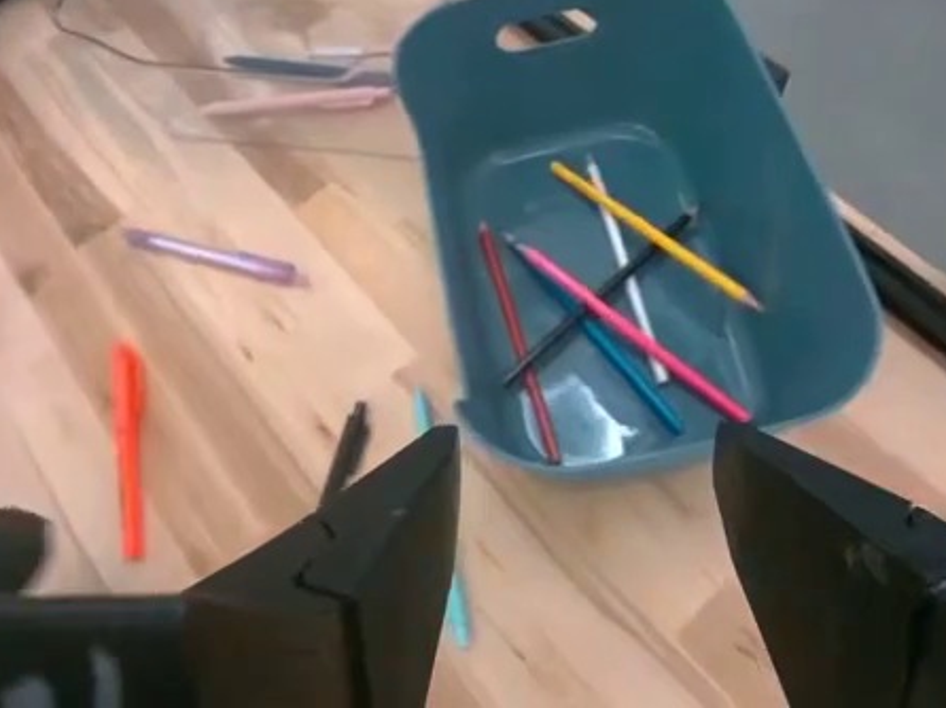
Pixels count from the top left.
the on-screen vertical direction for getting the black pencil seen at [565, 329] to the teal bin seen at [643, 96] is up
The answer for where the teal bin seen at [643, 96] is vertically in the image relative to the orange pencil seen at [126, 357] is up.
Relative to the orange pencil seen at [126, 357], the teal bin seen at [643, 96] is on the right in the image.
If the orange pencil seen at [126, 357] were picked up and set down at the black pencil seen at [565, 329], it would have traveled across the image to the right.
